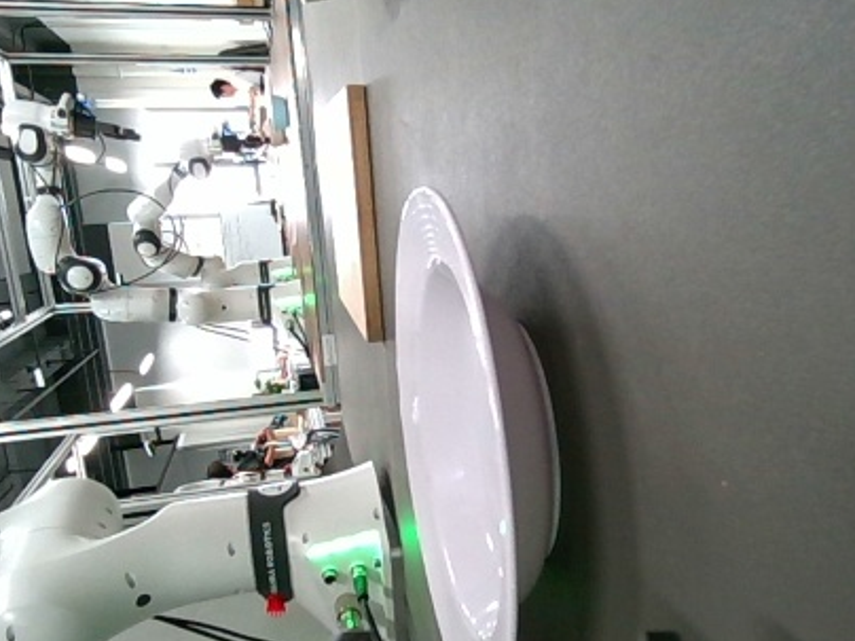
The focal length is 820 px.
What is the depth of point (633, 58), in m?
0.215
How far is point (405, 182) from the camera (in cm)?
57.0
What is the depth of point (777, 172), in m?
0.161
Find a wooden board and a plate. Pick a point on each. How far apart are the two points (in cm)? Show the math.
Wooden board: pixel (339, 121), depth ≈ 81.0 cm
Plate: pixel (473, 534), depth ≈ 39.1 cm
Offset in the image plane ≈ 37.7 cm
Depth offset = 81.0 - 39.1 = 41.9 cm
Total distance = sqrt(offset in the image plane^2 + depth offset^2) = sqrt(37.7^2 + 41.9^2) = 56.4 cm
